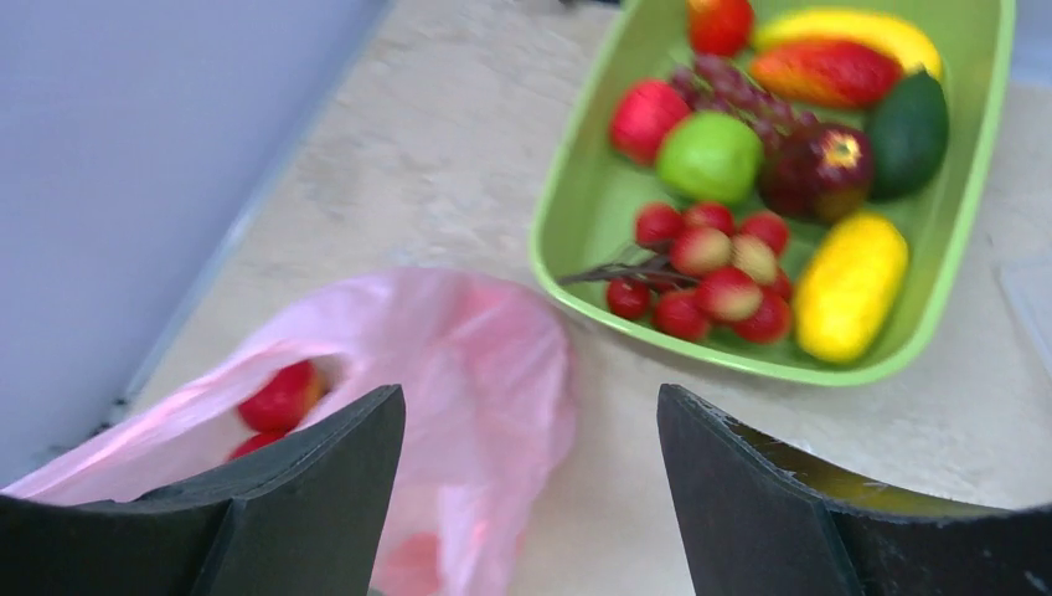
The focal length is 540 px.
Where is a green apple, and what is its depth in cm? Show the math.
Location: (708, 155)
Edges: (664, 141), (757, 172)
Size in pixels = sqrt((757 - 664)**2 + (172 - 141)**2) = 98 px
Physical size ~ 7.4 cm
Depth = focal length * physical size / size in pixels = 540 * 7.4 / 98 = 40.8 cm
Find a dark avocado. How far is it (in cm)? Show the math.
Location: (908, 130)
Edges: (901, 79), (914, 193)
Size in pixels = sqrt((914 - 901)**2 + (193 - 79)**2) = 115 px
Physical size ~ 8.6 cm
Depth = focal length * physical size / size in pixels = 540 * 8.6 / 115 = 40.4 cm
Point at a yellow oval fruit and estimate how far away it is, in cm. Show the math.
Location: (850, 284)
Edges: (811, 355), (889, 220)
Size in pixels = sqrt((889 - 811)**2 + (355 - 220)**2) = 156 px
Physical size ~ 11.2 cm
Depth = focal length * physical size / size in pixels = 540 * 11.2 / 156 = 38.8 cm
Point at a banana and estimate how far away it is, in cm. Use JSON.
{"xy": [856, 26], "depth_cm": 44.3}
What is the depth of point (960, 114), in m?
0.383
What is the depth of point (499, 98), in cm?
58.0
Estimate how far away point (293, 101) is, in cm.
68.5
